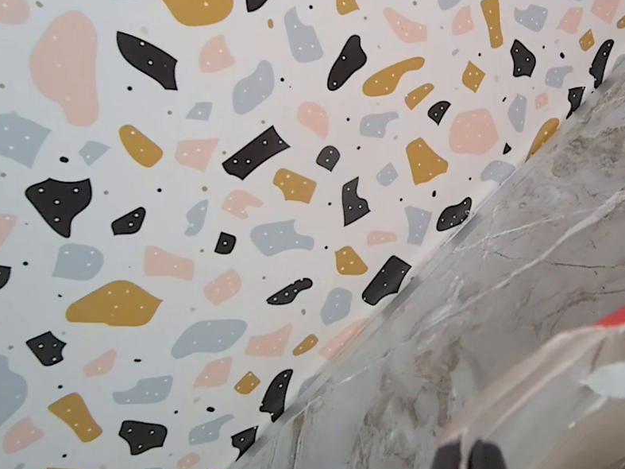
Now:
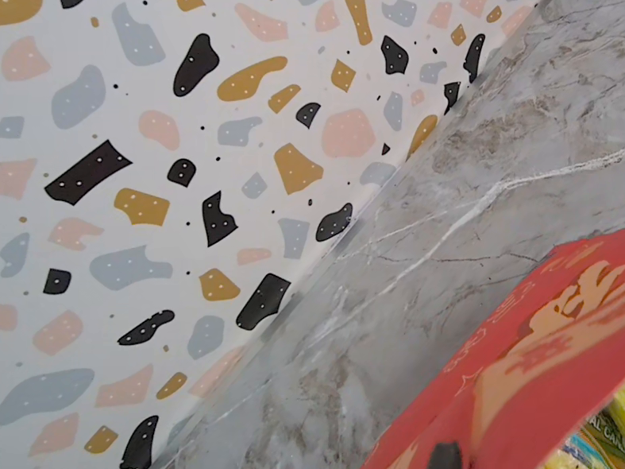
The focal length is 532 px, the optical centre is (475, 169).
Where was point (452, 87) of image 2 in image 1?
[576, 91]
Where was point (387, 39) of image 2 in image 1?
[517, 43]
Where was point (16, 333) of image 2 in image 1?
[192, 283]
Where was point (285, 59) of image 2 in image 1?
[423, 59]
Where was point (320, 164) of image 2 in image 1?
[446, 159]
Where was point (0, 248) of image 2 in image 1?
[186, 211]
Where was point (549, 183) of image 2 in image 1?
out of view
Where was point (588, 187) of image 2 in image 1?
out of view
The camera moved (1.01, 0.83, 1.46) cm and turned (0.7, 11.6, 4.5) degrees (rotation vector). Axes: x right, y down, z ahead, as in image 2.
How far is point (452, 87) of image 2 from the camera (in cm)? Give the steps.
Same point in image 1: (576, 91)
Lens distortion: small
Corrected for the turn = (576, 91) rotated by (-0.7, -11.6, -4.5) degrees = (461, 96)
Disparity in x = 461 − 452 = 9 px, too small to triangulate
Depth ≈ 62.6 cm
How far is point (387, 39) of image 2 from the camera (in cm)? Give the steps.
Same point in image 1: (517, 43)
Lens distortion: small, but non-square pixels can throw off triangulation
Depth ≈ 54.8 cm
